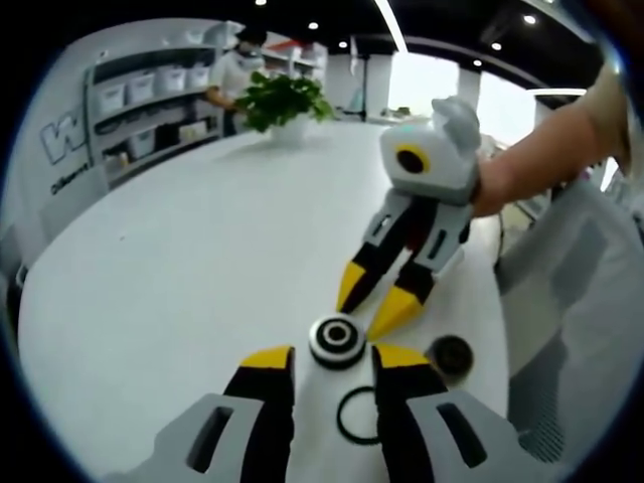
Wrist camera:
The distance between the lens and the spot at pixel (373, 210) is 33 cm.
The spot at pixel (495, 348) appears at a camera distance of 14 cm.
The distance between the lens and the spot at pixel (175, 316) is 17 cm.
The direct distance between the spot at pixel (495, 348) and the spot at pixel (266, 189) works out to 43 cm.
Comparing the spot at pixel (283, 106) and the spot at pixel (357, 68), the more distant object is the spot at pixel (357, 68).
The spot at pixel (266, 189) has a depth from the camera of 39 cm.
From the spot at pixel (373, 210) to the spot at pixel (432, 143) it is 21 cm.
